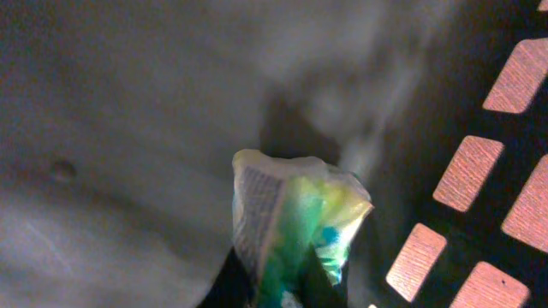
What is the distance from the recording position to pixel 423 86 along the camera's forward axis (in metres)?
0.106

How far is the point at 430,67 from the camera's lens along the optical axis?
104mm

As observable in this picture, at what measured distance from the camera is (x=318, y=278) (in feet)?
0.226

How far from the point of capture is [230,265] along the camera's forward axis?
0.074m
